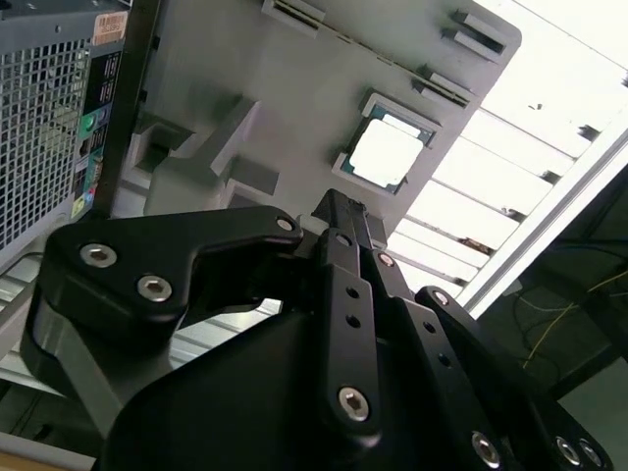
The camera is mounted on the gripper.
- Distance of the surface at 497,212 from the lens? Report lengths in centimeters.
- roughly 33 centimeters
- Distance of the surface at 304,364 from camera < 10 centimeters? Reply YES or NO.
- YES
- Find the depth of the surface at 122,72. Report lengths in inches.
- roughly 10 inches
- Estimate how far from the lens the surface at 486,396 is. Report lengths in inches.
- roughly 4 inches
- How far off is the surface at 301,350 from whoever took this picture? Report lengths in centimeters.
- roughly 8 centimeters
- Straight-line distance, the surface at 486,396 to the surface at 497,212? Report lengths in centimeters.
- roughly 26 centimeters
